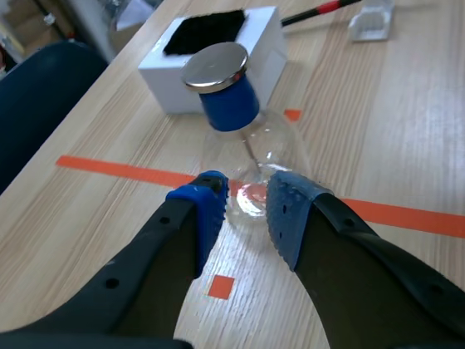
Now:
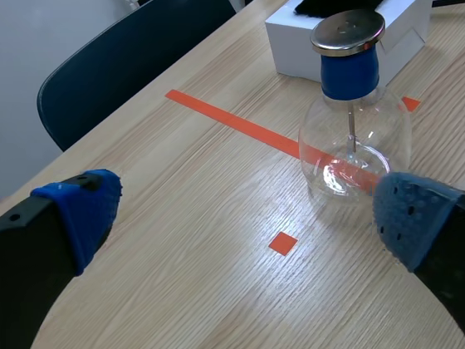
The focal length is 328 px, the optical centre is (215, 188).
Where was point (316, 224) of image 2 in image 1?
[247, 255]
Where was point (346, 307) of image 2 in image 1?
[303, 332]
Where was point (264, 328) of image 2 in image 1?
out of view
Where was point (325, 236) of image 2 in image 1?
[260, 264]
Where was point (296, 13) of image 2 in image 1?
[165, 54]
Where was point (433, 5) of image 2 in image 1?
[283, 25]
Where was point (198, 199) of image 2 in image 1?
hidden
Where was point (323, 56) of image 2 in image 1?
[201, 94]
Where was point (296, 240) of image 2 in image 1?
[233, 279]
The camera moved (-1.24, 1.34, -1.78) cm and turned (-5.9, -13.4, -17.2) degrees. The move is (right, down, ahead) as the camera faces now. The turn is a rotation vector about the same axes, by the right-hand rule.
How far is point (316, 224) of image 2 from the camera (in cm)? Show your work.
Match in image 1: (247, 255)
Lens distortion: small
Corrected for the turn = (247, 255) rotated by (5.9, 13.4, 17.2) degrees = (308, 241)
Disparity in y = 241 − 224 = 17 px
Pixels from centre = 241 − 188 = 53 px
Depth = (focal length × move down − pixels from centre × move ahead) ÷ disparity = (328 × 1.34 − 53 × (-1.78)) ÷ 17 = (439.52 − (-94.34)) ÷ 17 = 533.86 ÷ 17 = 31.4 cm
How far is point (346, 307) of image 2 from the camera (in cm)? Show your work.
Match in image 1: (303, 332)
Lens distortion: small
Corrected for the turn = (303, 332) rotated by (5.9, 13.4, 17.2) degrees = (340, 334)
Disparity in y = 334 − 307 = 27 px
Pixels from centre = 334 − 188 = 146 px
Depth = (focal length × move down − pixels from centre × move ahead) ÷ disparity = (328 × 1.34 − 146 × (-1.78)) ÷ 27 = (439.52 − (-259.88)) ÷ 27 = 699.4 ÷ 27 = 25.9 cm
